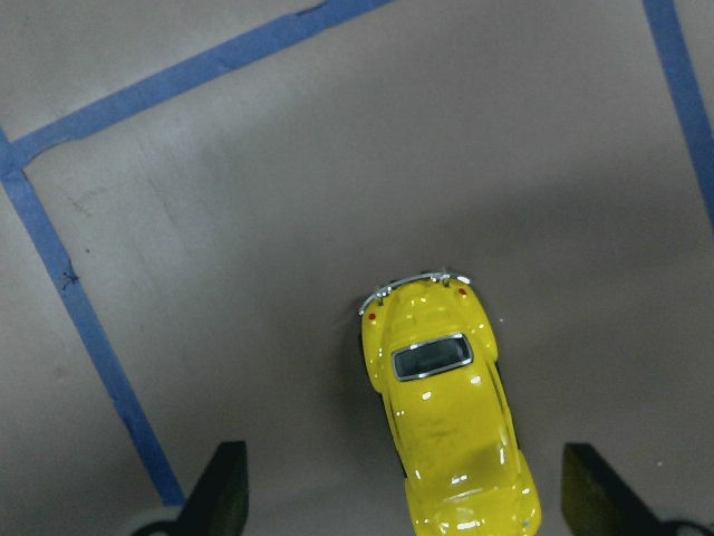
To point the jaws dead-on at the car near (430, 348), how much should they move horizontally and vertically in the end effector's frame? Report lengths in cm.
Move the gripper 1.1 cm to the right and 3.0 cm up.
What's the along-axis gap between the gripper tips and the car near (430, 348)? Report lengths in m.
Still 0.013 m.
